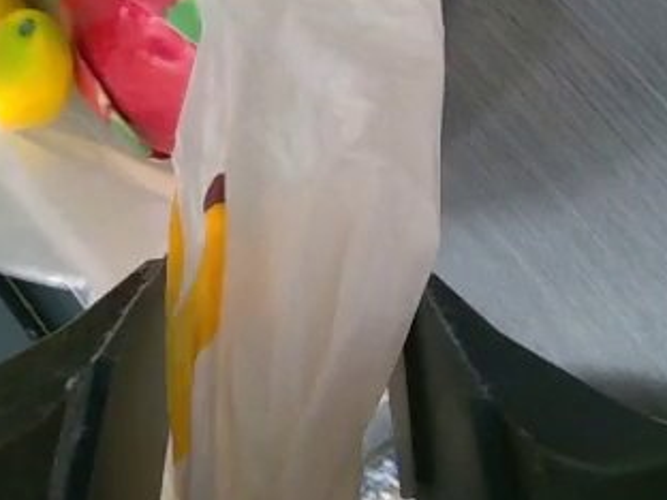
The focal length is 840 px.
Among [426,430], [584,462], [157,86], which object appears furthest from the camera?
[157,86]

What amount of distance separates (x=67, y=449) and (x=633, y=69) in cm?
28.7

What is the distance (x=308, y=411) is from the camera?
0.125 metres

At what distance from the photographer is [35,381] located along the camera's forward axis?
88mm

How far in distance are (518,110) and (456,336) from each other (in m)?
0.242

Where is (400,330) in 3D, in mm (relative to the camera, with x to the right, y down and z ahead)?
(10, 12, 131)

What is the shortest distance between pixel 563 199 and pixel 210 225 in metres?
0.240

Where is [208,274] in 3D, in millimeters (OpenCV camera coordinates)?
(-19, 3, 124)

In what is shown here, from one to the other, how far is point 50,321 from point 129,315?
0.372 m

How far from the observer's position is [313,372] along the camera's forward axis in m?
0.126

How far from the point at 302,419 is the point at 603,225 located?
0.791 ft

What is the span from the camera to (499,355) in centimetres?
10.1

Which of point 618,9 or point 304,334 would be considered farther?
point 618,9

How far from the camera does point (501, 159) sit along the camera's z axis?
342mm

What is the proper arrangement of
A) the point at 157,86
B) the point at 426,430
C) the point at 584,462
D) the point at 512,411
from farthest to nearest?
1. the point at 157,86
2. the point at 426,430
3. the point at 512,411
4. the point at 584,462

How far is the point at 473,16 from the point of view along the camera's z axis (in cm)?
33.2

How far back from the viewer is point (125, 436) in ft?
0.348

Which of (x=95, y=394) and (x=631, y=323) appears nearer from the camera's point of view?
(x=95, y=394)

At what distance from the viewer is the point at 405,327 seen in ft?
0.432

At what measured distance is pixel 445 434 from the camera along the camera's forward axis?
0.357 feet

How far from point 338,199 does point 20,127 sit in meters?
0.237

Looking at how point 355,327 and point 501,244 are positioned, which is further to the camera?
point 501,244

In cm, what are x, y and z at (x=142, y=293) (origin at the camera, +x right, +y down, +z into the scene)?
(-2.8, 0.6, 12.2)
